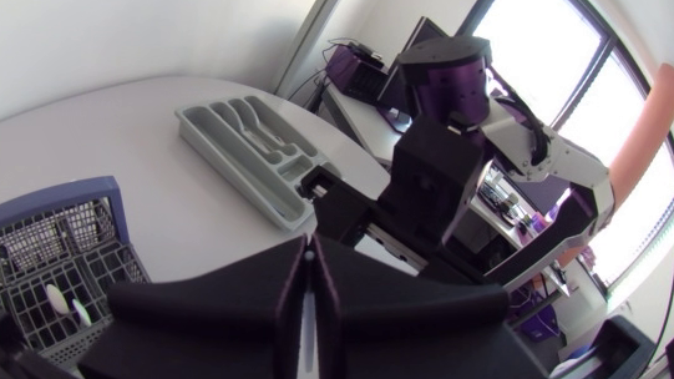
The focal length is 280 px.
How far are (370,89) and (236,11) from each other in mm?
808

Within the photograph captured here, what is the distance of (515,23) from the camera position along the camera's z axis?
5.231 feet

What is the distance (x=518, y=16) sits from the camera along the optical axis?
1.557 metres

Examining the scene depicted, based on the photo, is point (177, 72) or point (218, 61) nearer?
point (177, 72)

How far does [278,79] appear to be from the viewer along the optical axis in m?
0.948

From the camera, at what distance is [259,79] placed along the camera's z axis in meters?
1.217

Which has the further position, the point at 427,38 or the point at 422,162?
the point at 427,38

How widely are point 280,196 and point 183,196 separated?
0.660 feet

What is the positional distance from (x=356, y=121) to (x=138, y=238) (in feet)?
3.264

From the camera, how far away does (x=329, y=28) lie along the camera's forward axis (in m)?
1.482

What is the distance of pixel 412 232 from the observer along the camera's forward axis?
0.162 m

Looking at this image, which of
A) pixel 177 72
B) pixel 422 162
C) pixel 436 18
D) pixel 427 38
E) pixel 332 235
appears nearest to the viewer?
pixel 422 162

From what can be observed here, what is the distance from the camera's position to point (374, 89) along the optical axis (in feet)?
4.578

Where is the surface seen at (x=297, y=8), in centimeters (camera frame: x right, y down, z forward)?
(-15.8, -78.8, 104.0)

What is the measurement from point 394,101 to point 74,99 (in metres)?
1.237

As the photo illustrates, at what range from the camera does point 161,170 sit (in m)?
0.458

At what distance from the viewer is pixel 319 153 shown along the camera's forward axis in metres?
0.727

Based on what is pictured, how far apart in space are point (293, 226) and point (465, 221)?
2.074 m

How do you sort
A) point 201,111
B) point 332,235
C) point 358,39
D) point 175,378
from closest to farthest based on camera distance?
point 175,378 < point 332,235 < point 201,111 < point 358,39

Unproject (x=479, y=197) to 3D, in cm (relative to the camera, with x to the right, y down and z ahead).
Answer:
(78.4, 5.5, 141.9)

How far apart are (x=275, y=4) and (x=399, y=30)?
1.293 metres

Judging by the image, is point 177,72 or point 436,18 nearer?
point 177,72

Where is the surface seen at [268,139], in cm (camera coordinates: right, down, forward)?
(-17.4, -12.8, 69.7)
